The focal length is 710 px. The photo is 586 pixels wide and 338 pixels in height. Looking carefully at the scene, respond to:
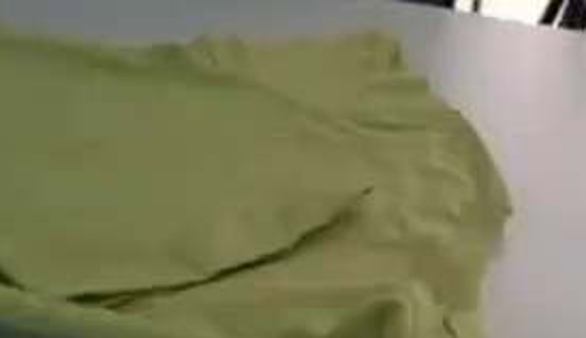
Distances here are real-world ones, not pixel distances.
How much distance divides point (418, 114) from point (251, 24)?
193 millimetres

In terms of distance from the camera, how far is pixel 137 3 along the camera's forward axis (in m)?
0.624

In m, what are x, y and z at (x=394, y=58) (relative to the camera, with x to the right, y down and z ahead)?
(0.075, -0.080, 0.523)

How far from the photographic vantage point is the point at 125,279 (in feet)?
1.041

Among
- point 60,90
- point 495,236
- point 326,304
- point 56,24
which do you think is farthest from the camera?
point 56,24

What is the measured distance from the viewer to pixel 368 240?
1.129ft

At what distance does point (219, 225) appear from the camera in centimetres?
35.3

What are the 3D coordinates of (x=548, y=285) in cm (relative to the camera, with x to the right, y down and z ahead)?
(12.2, 5.5, 32.3)

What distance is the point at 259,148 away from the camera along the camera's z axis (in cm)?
42.3

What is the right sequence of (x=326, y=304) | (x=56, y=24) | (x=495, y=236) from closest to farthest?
(x=326, y=304), (x=495, y=236), (x=56, y=24)

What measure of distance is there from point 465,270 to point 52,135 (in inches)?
9.87

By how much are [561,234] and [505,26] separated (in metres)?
0.302

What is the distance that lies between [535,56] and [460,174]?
8.36 inches

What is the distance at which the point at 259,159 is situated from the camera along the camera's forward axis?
0.411 meters

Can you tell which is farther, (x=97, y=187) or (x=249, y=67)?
(x=249, y=67)

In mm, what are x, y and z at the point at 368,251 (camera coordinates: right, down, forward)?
(37, 40, 339)

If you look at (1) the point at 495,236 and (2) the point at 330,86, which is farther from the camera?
(2) the point at 330,86

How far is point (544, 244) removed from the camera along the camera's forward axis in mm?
349

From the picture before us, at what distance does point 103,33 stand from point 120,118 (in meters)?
0.140

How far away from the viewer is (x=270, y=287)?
1.019 ft

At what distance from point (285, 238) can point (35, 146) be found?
0.167 metres

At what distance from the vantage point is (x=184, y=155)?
415 millimetres

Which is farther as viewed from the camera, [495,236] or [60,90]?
[60,90]
